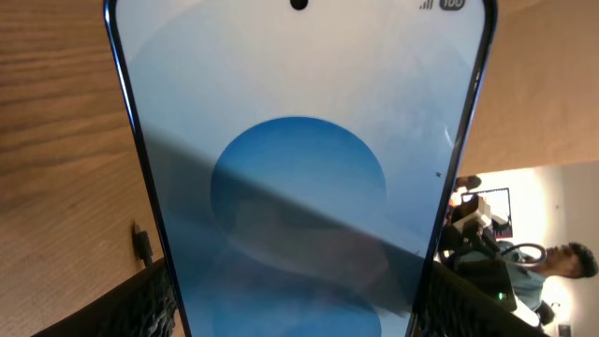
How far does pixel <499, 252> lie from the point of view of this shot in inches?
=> ~15.8 inches
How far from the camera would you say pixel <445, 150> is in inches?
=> ~3.1 inches
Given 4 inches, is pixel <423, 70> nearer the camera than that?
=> yes
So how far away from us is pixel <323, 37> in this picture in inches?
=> ~2.6 inches
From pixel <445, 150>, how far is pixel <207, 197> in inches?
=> ~2.5 inches
